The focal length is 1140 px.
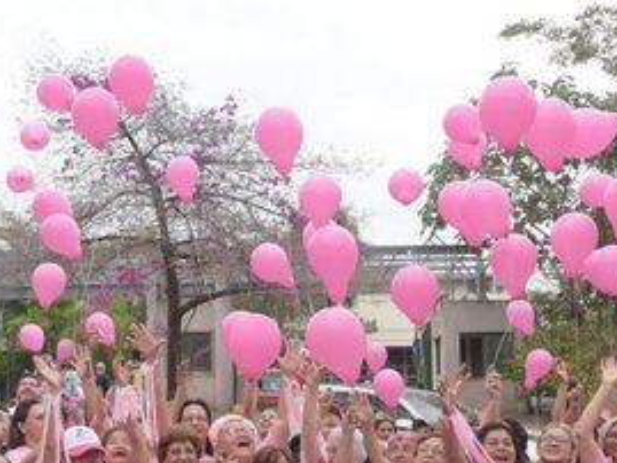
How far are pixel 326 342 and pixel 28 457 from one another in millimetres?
1369

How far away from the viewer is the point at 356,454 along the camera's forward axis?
199 inches

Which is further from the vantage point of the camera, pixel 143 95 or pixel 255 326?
pixel 143 95

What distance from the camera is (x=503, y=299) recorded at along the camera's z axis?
33.7m

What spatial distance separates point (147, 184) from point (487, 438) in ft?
31.3

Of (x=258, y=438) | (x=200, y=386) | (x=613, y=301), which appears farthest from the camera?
(x=200, y=386)

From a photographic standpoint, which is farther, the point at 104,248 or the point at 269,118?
the point at 104,248

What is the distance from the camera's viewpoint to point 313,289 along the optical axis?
1629cm

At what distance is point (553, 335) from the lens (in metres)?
21.2

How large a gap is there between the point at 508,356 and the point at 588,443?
933 inches

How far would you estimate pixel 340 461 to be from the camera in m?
4.69

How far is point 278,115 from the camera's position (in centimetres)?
663

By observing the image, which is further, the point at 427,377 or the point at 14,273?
the point at 427,377

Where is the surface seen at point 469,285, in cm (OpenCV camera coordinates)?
(460, 159, 3398)

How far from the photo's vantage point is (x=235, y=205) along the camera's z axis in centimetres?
1477

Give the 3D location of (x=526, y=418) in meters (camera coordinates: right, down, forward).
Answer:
(4.72, 4.10, 25.52)

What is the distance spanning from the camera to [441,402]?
180 inches

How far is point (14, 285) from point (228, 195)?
3.36m

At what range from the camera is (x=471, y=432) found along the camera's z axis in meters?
4.71

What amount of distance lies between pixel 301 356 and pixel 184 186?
10.3 ft

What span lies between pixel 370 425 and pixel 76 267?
10004mm

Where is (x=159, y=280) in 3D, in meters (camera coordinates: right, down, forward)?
(-1.94, 0.64, 14.83)

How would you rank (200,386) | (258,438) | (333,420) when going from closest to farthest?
(258,438)
(333,420)
(200,386)
